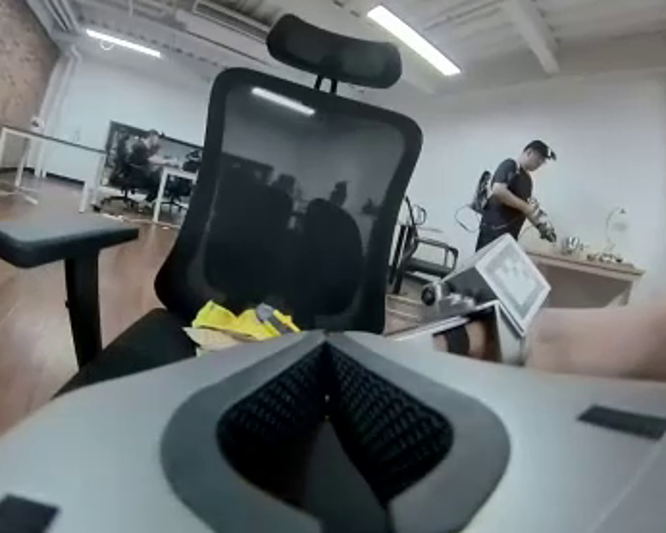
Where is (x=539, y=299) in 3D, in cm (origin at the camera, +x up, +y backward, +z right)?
(-3.5, -22.3, 17.2)

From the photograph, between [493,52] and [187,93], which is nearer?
[493,52]

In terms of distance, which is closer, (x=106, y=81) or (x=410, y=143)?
(x=410, y=143)

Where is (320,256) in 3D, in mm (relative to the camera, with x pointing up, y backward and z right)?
(19, -614, -26)

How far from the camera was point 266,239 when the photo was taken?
1.892 ft

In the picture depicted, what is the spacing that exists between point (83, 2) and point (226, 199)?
14.347ft

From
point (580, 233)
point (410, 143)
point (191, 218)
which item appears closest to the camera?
point (191, 218)

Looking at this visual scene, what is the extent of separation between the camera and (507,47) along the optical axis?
7.794 feet

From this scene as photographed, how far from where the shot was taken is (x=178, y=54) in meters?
3.29

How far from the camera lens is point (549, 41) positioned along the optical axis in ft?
6.41

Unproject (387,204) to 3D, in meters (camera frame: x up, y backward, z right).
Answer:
(0.137, -0.645, 0.126)

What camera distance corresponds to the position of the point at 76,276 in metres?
0.28

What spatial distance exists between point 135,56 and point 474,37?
15.319ft

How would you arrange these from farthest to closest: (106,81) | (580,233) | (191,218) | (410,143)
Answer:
1. (106,81)
2. (580,233)
3. (410,143)
4. (191,218)

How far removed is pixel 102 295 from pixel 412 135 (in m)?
1.61

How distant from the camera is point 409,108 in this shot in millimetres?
3682

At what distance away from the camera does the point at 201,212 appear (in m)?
0.53

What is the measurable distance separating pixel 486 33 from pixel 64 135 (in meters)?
5.67

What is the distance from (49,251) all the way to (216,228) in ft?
1.15

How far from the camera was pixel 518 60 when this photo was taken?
2.49 meters

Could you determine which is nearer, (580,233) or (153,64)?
(580,233)

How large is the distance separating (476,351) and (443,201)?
3.51 m

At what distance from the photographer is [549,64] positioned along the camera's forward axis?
2151 millimetres
